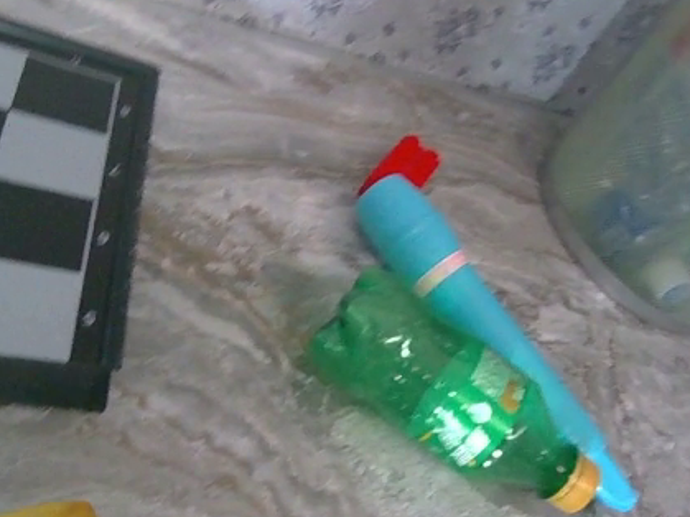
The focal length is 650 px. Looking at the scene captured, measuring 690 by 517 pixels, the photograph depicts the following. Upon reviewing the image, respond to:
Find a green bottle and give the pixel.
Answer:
(447,399)

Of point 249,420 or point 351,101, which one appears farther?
point 351,101

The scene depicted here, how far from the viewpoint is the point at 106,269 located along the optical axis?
0.274 metres

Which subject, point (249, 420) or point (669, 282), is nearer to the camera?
point (249, 420)

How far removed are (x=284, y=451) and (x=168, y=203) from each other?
14.8 centimetres

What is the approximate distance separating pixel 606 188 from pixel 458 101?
16.0 cm

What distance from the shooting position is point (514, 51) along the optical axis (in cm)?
59.0

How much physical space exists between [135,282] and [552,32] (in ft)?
1.454

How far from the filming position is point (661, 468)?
39.4cm

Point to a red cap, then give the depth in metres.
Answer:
(405, 162), 0.434 metres

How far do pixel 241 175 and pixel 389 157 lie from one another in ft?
0.327

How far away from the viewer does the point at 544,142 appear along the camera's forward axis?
22.78 inches

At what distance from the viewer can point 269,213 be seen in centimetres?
38.5

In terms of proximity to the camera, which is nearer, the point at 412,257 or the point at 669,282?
the point at 412,257

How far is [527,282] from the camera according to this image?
45.0cm

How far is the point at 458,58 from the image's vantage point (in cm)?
58.3

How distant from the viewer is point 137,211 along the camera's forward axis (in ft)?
0.967

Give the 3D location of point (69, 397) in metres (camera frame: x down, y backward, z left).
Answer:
(0.056, -0.265, 0.109)

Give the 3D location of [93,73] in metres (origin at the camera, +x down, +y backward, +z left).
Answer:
(-0.091, -0.335, 0.123)
